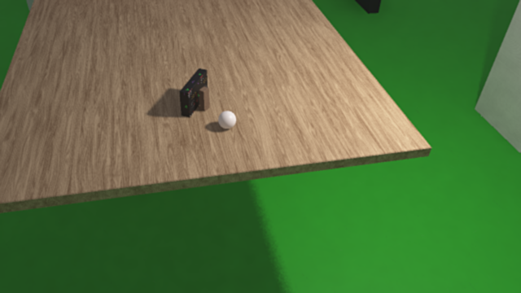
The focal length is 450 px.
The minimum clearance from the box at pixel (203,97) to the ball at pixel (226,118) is 6.5 centimeters.
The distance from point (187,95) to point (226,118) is 11.1 centimeters.
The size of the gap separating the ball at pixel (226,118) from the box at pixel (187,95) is 7.9 centimeters.
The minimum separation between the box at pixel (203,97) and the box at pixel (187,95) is 1.0 centimeters.
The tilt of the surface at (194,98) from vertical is 0°.
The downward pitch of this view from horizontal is 39°.
